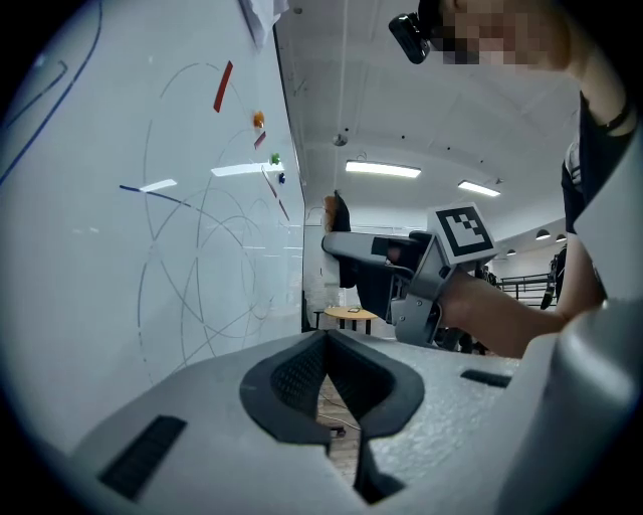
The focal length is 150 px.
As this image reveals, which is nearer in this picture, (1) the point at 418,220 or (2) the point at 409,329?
(2) the point at 409,329

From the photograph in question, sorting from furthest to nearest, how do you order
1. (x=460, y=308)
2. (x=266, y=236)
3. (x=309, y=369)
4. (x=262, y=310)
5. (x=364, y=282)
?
1. (x=266, y=236)
2. (x=262, y=310)
3. (x=364, y=282)
4. (x=460, y=308)
5. (x=309, y=369)

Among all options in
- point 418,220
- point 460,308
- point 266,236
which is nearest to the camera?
point 460,308

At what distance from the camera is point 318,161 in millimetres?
2716

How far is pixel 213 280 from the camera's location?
5.44 inches

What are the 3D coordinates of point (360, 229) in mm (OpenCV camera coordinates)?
(798, -573, 3193)

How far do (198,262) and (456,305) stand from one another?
253 millimetres

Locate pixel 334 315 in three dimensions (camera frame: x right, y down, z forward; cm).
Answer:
(16.2, 87.4, 216.1)

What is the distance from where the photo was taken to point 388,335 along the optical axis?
2.93m

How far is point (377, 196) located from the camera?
3.29 meters

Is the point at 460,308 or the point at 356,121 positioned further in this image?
the point at 356,121

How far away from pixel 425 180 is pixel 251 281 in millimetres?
4095

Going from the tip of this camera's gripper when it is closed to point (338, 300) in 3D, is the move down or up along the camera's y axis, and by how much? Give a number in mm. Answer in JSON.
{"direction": "down", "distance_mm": 821}

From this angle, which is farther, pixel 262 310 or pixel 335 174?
pixel 335 174

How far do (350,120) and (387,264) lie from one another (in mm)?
3006

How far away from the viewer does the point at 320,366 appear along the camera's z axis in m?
0.09

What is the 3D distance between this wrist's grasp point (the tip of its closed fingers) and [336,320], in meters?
2.80

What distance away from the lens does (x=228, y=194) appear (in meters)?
0.16

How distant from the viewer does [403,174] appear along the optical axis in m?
2.17

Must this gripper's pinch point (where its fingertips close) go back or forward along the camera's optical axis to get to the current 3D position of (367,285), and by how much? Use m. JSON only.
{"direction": "forward", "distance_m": 0.086}

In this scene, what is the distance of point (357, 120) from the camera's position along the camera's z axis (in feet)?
6.65

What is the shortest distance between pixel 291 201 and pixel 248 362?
55.6cm

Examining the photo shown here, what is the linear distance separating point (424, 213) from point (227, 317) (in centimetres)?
417.3

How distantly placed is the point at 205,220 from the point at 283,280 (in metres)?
0.34

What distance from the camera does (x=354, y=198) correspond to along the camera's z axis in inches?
129.68

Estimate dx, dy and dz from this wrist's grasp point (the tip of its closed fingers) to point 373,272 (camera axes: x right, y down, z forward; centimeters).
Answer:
(5.4, -3.4, 7.2)

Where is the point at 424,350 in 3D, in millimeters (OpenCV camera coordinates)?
(57, 53, 68)
